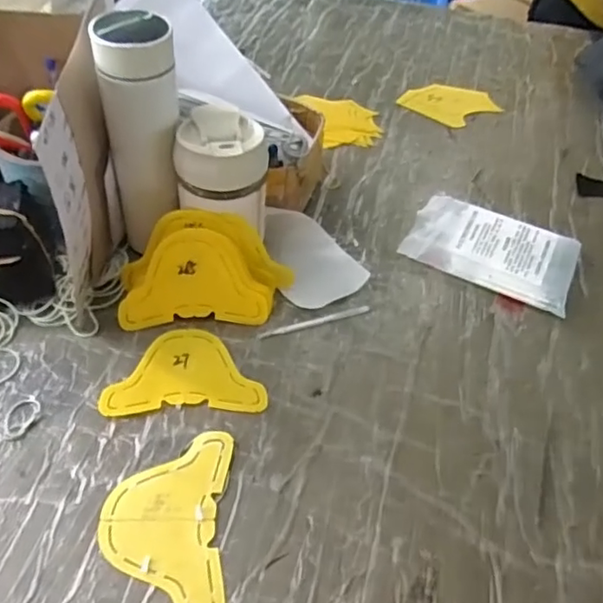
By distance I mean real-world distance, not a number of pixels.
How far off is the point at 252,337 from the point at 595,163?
51.6 cm

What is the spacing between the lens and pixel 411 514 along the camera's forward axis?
0.448 metres

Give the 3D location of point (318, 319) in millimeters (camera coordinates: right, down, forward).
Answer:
(16, 17, 571)

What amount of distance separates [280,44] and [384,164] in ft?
1.023

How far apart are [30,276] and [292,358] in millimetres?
251

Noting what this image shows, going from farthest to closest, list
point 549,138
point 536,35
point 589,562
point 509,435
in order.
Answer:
point 536,35
point 549,138
point 509,435
point 589,562

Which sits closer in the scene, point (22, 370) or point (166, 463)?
point (166, 463)

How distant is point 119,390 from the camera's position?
50.3 centimetres

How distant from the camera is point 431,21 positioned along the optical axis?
3.209 ft

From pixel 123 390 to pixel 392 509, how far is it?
0.243 meters

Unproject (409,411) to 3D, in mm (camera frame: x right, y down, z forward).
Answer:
(94, 95, 511)

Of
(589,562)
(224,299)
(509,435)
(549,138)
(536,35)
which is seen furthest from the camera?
(536,35)

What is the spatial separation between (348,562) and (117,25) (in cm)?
44.4

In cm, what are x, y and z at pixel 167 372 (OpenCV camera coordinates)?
(-11.8, 6.3, 51.9)

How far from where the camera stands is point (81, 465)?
45.8 cm

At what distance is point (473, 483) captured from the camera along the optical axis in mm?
468

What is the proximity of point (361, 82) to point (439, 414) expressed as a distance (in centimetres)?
54.2

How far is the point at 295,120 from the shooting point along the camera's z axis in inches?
26.01

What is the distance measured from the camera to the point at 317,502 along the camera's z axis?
0.450 meters

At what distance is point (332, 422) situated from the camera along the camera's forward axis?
0.498 metres

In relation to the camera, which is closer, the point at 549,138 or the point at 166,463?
the point at 166,463

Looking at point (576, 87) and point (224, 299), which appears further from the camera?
point (576, 87)

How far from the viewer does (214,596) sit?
0.400 meters
